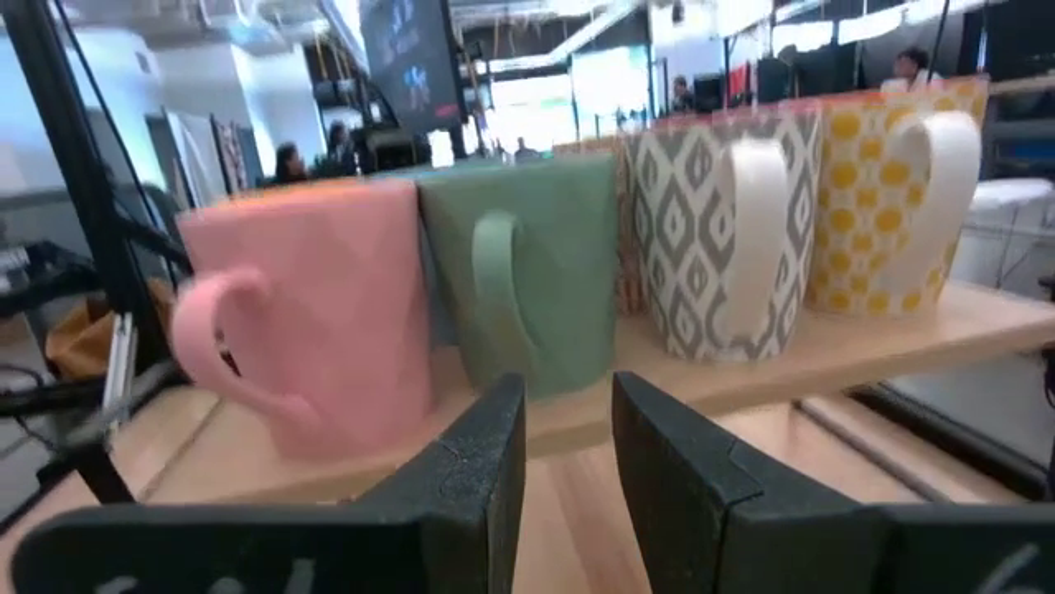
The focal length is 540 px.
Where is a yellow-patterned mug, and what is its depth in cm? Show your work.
Position in the image: (899, 198)
Endpoints: (885, 314), (905, 92)
Apparent span = √((905 - 885)² + (314 - 92)²) = 223 px
Real span ≈ 10.2 cm
Depth = focal length × real span / apparent span = 540 × 10.2 / 223 = 24.7 cm
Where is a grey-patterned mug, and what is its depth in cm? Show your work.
Position in the image: (709, 248)
Endpoints: (634, 245), (813, 229)
Apparent span = √((813 - 634)² + (245 - 229)²) = 180 px
Real span ≈ 7.6 cm
Depth = focal length × real span / apparent span = 540 × 7.6 / 180 = 22.8 cm
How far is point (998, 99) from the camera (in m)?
3.696
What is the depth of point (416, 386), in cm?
22.6
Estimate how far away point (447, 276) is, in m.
0.223
